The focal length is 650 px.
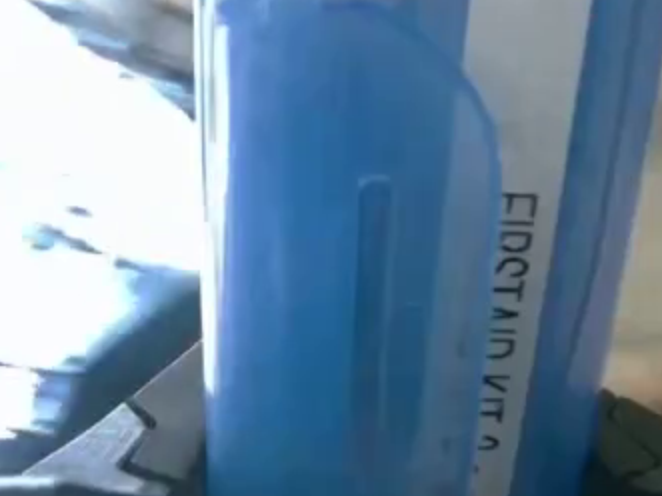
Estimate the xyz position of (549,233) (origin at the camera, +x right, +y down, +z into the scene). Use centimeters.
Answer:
(2.0, -0.1, 5.9)

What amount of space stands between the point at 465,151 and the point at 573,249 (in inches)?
0.57

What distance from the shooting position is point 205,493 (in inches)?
2.58

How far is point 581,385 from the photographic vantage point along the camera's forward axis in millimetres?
64

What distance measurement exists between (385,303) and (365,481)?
0.056ft

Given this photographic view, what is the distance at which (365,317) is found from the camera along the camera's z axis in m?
0.057

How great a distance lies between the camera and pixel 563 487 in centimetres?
6.8

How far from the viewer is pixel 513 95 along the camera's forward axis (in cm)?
5.6

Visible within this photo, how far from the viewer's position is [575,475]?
0.220 ft

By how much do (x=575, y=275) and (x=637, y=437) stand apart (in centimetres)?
2.0

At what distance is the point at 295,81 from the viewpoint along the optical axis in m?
0.054

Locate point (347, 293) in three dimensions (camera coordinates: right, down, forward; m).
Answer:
(0.001, 0.004, 0.057)

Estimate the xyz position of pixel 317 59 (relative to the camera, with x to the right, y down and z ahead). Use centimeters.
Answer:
(-0.1, -1.6, 5.4)

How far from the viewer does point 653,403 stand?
425 mm

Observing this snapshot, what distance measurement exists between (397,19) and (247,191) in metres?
0.019

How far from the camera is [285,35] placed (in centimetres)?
5.4

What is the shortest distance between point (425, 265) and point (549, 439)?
0.078 ft
